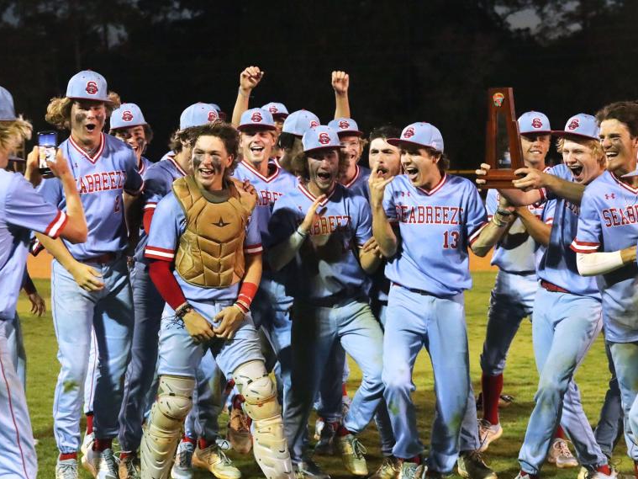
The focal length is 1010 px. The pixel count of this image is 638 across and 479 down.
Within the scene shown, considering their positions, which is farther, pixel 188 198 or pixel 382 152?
pixel 382 152

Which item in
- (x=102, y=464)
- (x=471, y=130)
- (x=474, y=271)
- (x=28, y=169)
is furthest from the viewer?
(x=471, y=130)

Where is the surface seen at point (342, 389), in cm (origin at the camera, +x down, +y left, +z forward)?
(111, -17, 743)

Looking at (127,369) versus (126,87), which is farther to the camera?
(126,87)

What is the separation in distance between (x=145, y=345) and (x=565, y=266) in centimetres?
279

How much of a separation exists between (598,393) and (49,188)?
5147mm

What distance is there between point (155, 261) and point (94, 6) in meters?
36.3

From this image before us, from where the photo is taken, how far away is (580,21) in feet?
122

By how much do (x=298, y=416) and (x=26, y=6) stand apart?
38.1 meters

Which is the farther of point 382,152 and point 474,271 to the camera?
point 474,271

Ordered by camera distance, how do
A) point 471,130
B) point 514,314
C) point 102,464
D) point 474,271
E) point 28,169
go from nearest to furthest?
point 28,169, point 102,464, point 514,314, point 474,271, point 471,130

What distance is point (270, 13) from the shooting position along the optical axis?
37.6 metres

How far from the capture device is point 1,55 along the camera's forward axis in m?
40.7

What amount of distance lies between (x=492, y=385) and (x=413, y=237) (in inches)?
72.7

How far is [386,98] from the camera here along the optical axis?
37072mm

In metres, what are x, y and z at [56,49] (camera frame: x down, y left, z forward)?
(-7.63, 10.53, 40.30)

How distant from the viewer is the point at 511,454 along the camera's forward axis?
707 cm

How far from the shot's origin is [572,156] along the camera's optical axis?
21.4ft

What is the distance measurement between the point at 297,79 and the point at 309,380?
103 feet

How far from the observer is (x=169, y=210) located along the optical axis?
5595 mm

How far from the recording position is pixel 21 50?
4058 cm

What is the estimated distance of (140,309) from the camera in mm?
6730

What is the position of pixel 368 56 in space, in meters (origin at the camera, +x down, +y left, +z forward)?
(-6.81, -1.85, 37.54)
